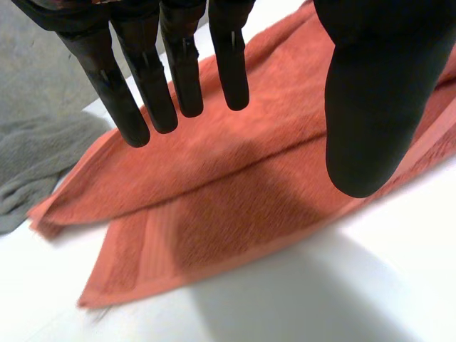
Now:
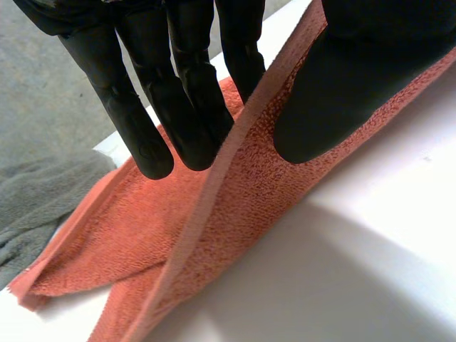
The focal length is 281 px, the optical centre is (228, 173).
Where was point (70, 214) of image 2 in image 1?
[71, 168]
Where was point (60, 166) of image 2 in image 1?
[57, 125]
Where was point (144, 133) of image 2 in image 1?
moved
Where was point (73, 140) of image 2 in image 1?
[62, 101]
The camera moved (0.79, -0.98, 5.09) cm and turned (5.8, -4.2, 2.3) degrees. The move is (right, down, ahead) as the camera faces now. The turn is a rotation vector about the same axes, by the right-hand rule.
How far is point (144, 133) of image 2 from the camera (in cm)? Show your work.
In image 1: it moved, so can't triangulate
Estimated depth ≈ 12.2 cm
